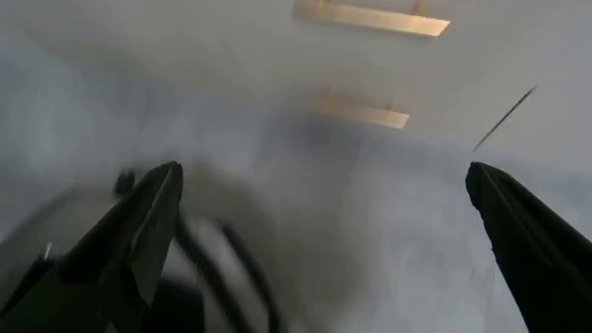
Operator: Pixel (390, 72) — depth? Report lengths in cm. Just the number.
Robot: 51.2
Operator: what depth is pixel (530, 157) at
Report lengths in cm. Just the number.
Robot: 67.0
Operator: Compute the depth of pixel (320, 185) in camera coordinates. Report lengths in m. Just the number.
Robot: 0.736
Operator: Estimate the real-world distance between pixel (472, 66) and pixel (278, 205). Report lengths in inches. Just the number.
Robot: 16.5
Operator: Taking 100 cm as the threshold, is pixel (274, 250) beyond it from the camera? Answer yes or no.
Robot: no
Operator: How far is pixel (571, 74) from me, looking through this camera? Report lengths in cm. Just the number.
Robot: 42.4
